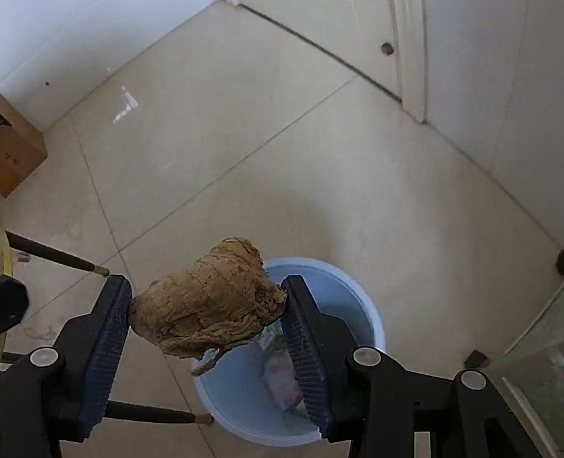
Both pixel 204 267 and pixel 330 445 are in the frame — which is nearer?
pixel 204 267

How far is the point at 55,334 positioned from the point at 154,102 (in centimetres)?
78.5

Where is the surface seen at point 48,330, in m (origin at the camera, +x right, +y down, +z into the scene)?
(-0.604, 0.290, 0.840)

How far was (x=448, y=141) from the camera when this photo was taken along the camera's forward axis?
2.649ft

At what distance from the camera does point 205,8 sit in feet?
4.309

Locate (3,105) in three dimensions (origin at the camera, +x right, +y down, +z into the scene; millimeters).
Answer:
(-971, -429, 1013)

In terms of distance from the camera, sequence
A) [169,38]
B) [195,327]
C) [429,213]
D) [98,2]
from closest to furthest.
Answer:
1. [195,327]
2. [429,213]
3. [98,2]
4. [169,38]

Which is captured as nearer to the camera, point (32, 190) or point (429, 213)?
point (429, 213)

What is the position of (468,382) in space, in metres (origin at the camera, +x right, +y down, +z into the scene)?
(0.046, 0.037, 0.077)

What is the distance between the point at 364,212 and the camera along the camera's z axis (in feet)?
2.604

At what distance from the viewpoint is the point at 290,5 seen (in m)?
0.976

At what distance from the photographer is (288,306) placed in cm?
11.7

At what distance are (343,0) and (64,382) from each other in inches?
35.86

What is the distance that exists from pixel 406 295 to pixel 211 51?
98.5 cm

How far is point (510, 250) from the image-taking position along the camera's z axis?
0.672 m

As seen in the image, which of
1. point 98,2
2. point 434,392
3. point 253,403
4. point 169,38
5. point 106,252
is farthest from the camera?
point 169,38

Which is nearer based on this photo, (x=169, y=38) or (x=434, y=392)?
(x=434, y=392)

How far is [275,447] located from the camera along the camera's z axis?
0.626 metres

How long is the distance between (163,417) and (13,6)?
130.5cm

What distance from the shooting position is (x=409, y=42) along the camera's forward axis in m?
0.660

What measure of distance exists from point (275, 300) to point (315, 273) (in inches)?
16.16

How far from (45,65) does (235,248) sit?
4.611 feet

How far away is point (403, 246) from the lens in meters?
0.740
